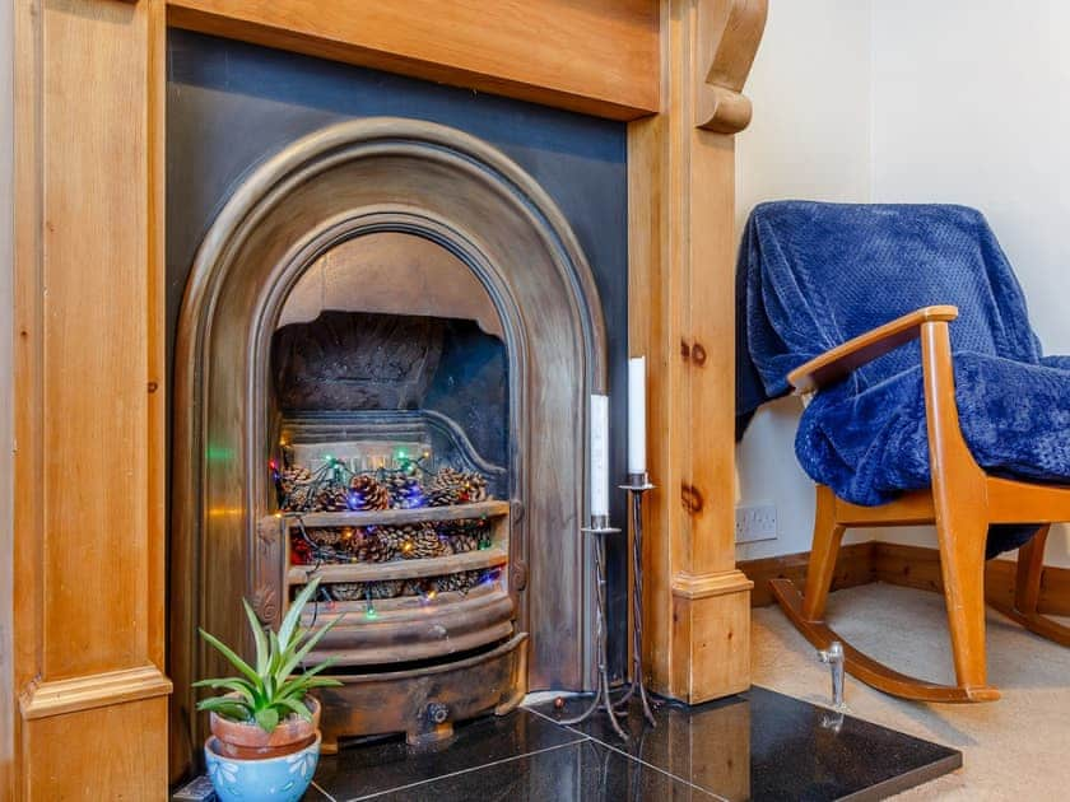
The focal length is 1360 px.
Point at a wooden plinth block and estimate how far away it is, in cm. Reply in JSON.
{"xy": [710, 637], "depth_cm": 211.1}
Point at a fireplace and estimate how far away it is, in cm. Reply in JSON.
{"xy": [390, 424], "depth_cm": 212.1}
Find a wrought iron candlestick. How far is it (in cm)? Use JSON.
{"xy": [637, 593], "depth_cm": 201.6}
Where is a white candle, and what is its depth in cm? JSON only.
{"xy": [599, 456], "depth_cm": 193.4}
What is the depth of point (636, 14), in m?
2.10
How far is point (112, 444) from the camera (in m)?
1.65
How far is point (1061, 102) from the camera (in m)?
2.67
